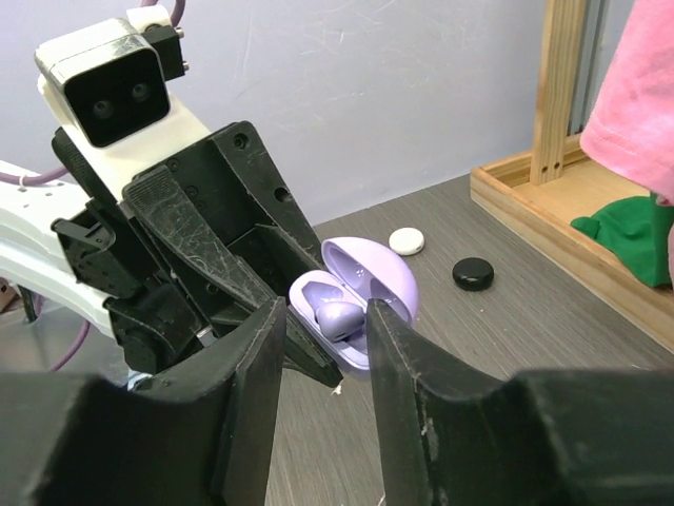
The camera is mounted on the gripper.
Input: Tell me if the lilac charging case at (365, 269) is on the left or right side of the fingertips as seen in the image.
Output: Right.
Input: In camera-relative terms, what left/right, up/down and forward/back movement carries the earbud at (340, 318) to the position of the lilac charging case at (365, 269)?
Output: Right by 0.9 cm, up by 1.7 cm and forward by 0.2 cm.
